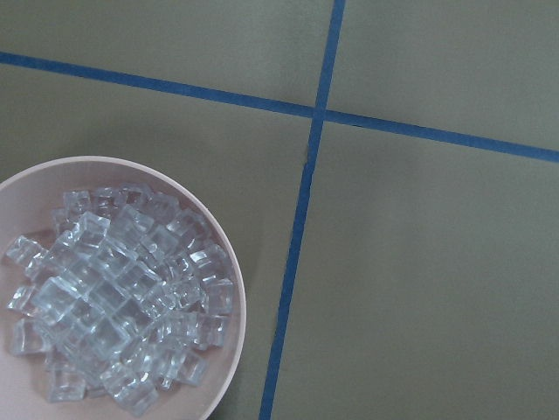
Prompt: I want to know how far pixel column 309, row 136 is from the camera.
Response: 14.1 inches

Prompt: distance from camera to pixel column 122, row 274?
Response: 11.6 inches

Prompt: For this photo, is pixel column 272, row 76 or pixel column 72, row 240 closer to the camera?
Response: Pixel column 72, row 240

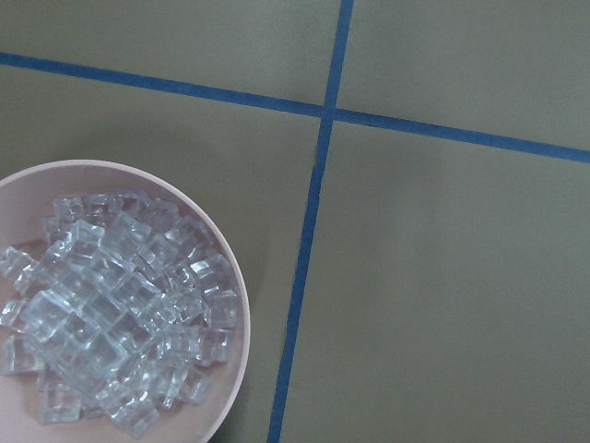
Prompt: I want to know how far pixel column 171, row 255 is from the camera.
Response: 11.6 inches

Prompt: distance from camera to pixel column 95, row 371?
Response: 11.5 inches

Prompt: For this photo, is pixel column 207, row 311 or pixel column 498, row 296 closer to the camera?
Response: Pixel column 207, row 311

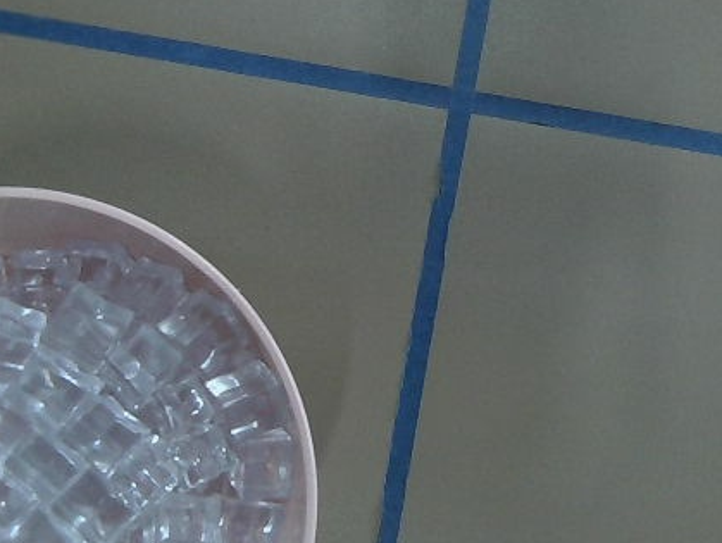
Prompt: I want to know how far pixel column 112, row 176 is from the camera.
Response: 14.2 inches

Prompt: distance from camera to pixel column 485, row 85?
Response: 14.1 inches

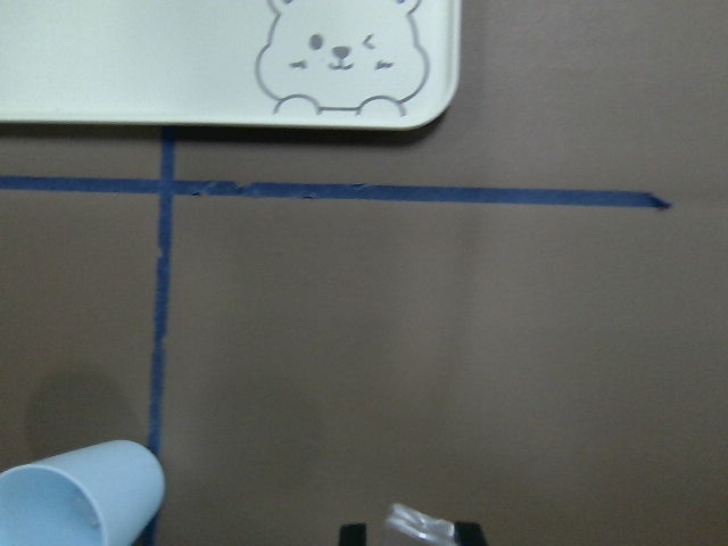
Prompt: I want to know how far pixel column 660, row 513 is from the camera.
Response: 12.5 inches

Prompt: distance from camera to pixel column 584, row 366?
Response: 12.7 inches

